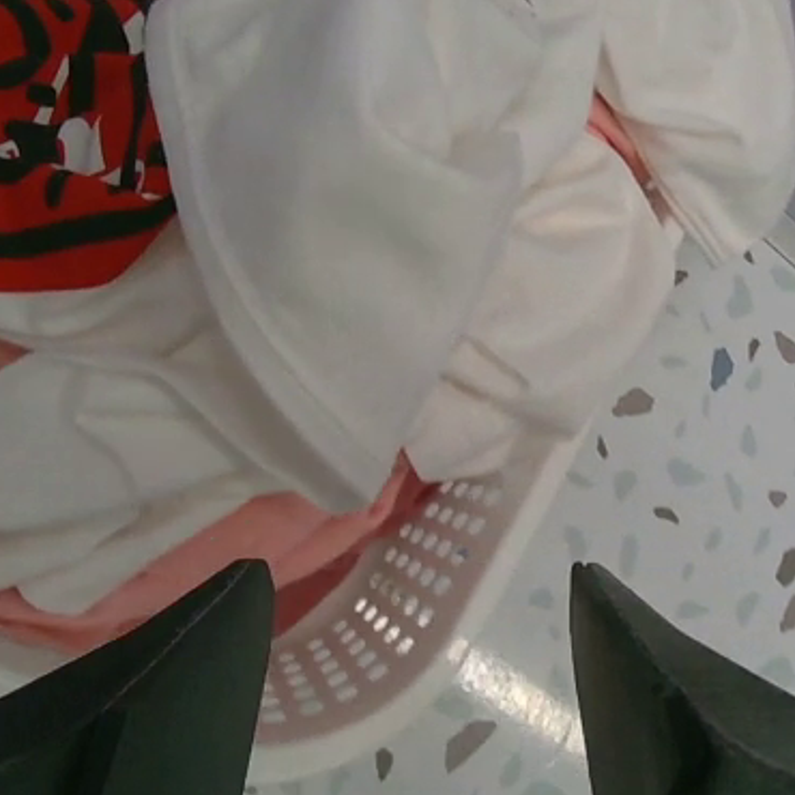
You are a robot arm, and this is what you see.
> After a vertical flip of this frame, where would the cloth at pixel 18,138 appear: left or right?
Left
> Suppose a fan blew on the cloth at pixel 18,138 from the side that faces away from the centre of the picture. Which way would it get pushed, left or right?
Right
